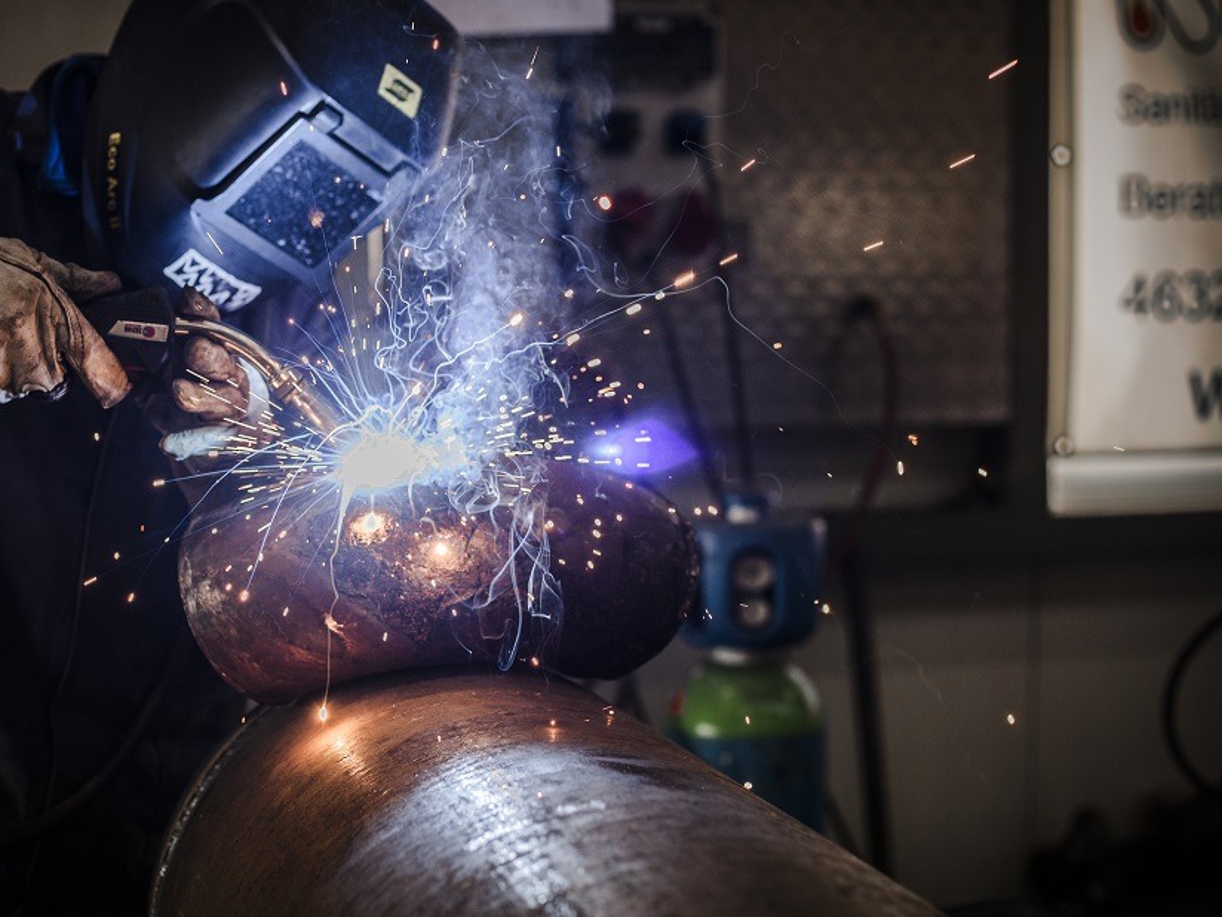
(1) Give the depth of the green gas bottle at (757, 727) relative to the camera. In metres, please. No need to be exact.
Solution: 1.63 m.
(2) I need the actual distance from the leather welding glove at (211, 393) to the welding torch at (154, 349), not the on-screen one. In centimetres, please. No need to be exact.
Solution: 5 cm.
